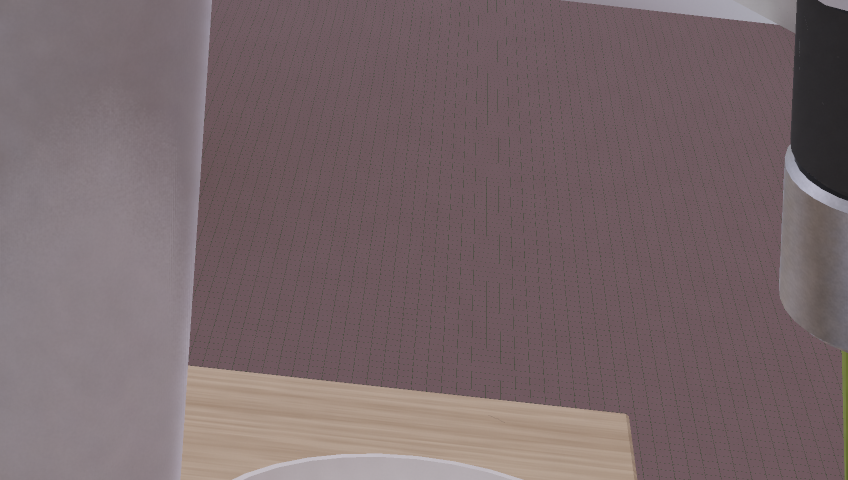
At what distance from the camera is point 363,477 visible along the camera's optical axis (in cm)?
92.4

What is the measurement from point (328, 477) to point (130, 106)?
1.612 ft

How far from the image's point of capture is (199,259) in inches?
141.68

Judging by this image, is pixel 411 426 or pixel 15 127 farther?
pixel 411 426

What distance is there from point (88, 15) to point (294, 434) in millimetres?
633

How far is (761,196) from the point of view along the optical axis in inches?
165.08

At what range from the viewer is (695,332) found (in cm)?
353.8

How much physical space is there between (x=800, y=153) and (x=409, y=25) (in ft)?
14.54

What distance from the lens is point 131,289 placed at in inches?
18.10

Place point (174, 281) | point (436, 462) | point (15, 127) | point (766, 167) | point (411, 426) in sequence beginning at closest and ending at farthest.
point (15, 127), point (174, 281), point (436, 462), point (411, 426), point (766, 167)

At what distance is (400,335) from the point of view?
133.88 inches

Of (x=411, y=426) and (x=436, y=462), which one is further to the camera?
(x=411, y=426)

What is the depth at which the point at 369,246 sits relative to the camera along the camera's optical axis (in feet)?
12.25

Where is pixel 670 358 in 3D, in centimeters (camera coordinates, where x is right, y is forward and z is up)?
(37.3, 343.0, -17.9)

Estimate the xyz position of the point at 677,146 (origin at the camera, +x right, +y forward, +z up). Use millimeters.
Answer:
(495, 4423, 183)

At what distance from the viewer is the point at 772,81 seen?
16.182 ft

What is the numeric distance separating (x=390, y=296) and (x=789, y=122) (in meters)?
1.41

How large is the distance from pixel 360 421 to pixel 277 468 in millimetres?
165

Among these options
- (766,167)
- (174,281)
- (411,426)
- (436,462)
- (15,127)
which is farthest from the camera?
(766,167)

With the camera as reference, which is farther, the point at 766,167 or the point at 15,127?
the point at 766,167

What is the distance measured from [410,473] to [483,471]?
0.098ft

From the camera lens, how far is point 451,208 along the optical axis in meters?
3.95

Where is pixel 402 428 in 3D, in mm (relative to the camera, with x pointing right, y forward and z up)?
(-10, 1067, -89)
